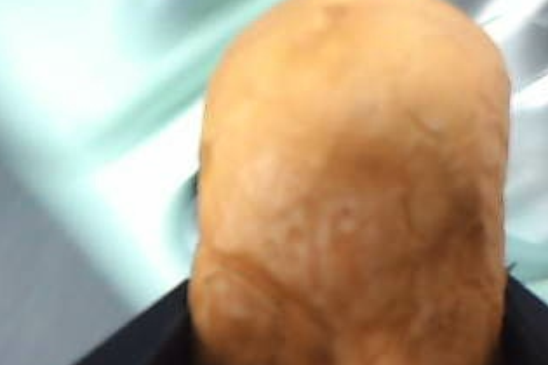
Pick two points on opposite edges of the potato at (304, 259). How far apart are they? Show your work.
Physical size ≈ 4.4 cm
Edges: (195, 258), (503, 261)
Size in pixels = √((503 − 195)² + (261 − 258)²) = 308 px
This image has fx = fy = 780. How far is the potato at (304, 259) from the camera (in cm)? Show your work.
Distance from the camera = focal length × physical size / size in pixels = 780 × 4.4 / 308 = 11.1 cm
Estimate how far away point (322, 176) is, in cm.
10.5
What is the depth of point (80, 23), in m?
0.279
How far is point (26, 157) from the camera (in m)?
0.350
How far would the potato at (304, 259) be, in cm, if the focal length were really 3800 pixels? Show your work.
Distance from the camera = focal length × physical size / size in pixels = 3800 × 4.4 / 308 = 54.3 cm
